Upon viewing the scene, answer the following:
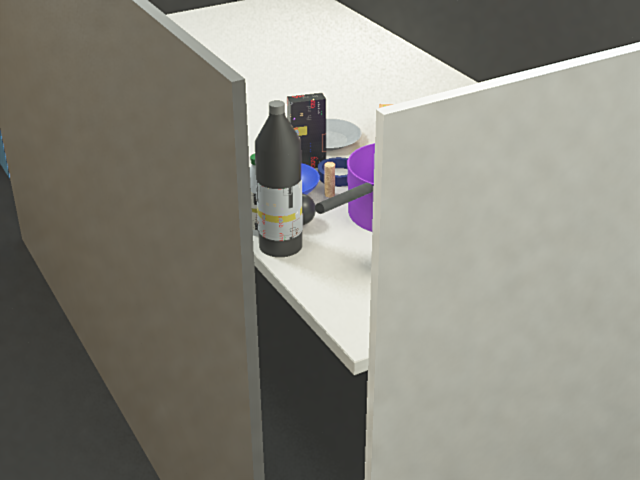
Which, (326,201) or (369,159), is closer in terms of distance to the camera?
(326,201)

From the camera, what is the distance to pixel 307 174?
2172mm

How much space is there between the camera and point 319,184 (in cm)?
217.5

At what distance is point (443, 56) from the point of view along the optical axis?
108.12 inches

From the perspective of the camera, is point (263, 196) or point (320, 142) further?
point (320, 142)

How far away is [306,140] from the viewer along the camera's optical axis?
2.193 metres

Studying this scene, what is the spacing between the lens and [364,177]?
83.31 inches

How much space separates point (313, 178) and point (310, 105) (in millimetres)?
160

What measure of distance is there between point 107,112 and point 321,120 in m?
0.521

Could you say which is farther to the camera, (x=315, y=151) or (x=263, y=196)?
(x=315, y=151)

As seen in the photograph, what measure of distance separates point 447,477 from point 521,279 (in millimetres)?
425

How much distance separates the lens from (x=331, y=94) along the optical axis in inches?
101.51

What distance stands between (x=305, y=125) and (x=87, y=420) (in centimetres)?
96.7

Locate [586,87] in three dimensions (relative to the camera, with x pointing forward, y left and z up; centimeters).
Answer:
(150.6, -41.0, 23.4)

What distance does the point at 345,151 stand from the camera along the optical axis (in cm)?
230.7

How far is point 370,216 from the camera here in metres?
1.989

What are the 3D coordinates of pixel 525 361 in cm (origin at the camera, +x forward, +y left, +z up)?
(177.1, -37.1, -22.0)
